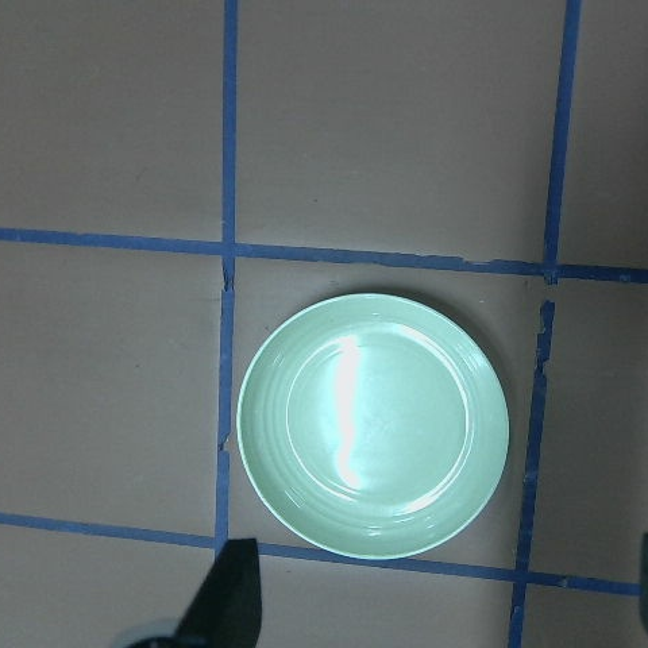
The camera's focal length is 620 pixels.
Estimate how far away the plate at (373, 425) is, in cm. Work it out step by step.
Actual size ~ 20.4 cm
Opposite edges: (238, 426), (508, 426)
Apparent size = 508 - 238 = 270 px
Depth = focal length * actual size / apparent size = 620 * 20.4 / 270 = 46.8 cm
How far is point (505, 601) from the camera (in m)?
0.498
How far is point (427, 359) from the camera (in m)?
0.470
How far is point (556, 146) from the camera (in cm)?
44.3
